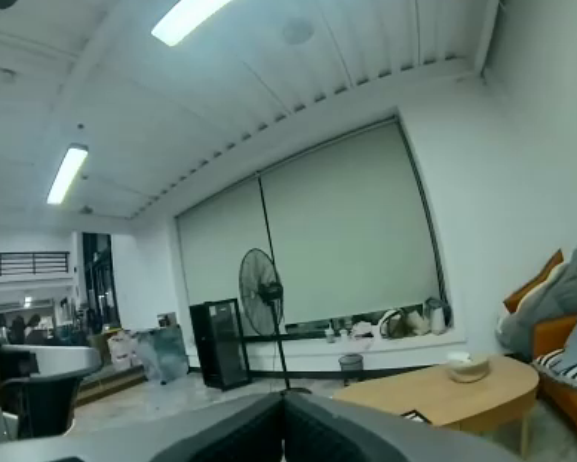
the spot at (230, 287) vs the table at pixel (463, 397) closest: The table at pixel (463, 397).
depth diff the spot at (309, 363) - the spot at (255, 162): -0.7 m.
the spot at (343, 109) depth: 2.3 m.
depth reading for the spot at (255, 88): 2.0 m.
